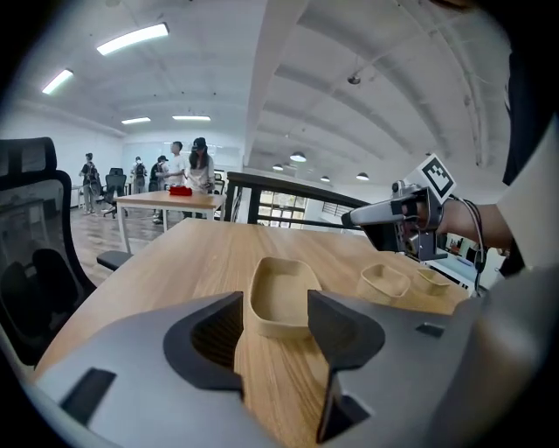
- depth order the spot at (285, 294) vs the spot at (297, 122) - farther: The spot at (297, 122)
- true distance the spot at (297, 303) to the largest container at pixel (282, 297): 3.2 cm
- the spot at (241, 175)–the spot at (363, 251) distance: 75.7 cm
